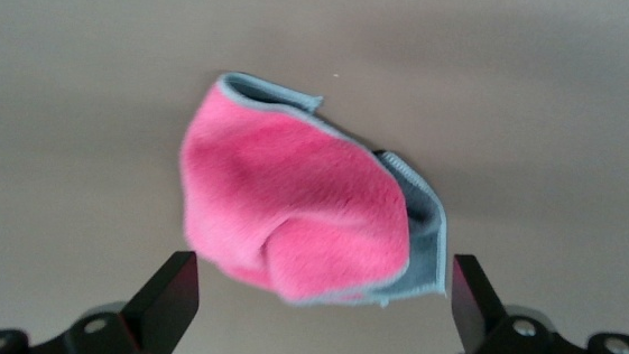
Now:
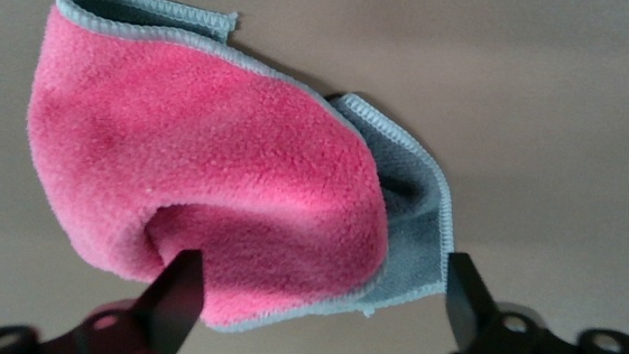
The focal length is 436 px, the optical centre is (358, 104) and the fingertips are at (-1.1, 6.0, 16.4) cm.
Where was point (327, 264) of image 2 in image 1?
[373, 261]
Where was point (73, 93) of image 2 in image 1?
[214, 141]
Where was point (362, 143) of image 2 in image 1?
[397, 185]
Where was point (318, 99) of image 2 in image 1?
[371, 155]
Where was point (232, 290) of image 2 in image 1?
[309, 275]
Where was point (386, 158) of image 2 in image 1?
[408, 195]
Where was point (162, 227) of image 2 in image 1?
[278, 231]
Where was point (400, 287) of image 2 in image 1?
[409, 284]
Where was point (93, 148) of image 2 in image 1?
[236, 178]
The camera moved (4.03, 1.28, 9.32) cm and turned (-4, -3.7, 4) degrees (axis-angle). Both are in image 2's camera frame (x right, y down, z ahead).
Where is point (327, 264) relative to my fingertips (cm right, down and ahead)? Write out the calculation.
Same point in image 1: (373, 261)
Lens distortion: small
Without the rotation = (373, 261) rotated by (4, 3.7, -4) degrees = (410, 226)
Disparity in x = 410 − 327 = 83 px
Pixels from centre = 410 − 358 = 52 px
Depth = (focal length × move right − pixels from centre × move ahead) / disparity = (436 × 4.03 − 52 × 9.32) / 83 = (1757.08 − 484.64) / 83 = 1272.44 / 83 = 15.3 cm
Right of the camera = (x − centre x) × depth / focal length = (327 − 358) × 15.3 / 436 = -1.1 cm
Down from the camera = (y − centre y) × depth / focal length = (264 − 104) × 15.3 / 436 = 5.6 cm
Offset = (right, down, depth) − fingertips = (-1.1, 5.6, 15.3) − (-1.1, 6.0, 16.4) = (0.0, -0.4, -1.1) cm
Would the fingertips close on that exact spot? yes
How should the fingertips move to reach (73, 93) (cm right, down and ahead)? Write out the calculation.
Same point in image 1: (214, 141)
Lens distortion: small
Without the rotation = (214, 141) rotated by (4, 3.7, -4) degrees = (247, 119)
Disparity in x = 247 − 73 = 174 px
Pixels from centre = 247 − 358 = -111 px
Depth = (focal length × move right − pixels from centre × move ahead) / disparity = (436 × 4.03 − (-111) × 9.32) / 174 = (1757.08 − (-1034.52)) / 174 = 2791.6 / 174 = 16.0 cm
Right of the camera = (x − centre x) × depth / focal length = (73 − 358) × 16.0 / 436 = -10.5 cm
Down from the camera = (y − centre y) × depth / focal length = (93 − 104) × 16.0 / 436 = -0.4 cm
Offset = (right, down, depth) − fingertips = (-10.5, -0.4, 16.0) − (-1.1, 6.0, 16.4) = (-9.4, -6.4, -0.4) cm
Would the fingertips close on that exact spot? no
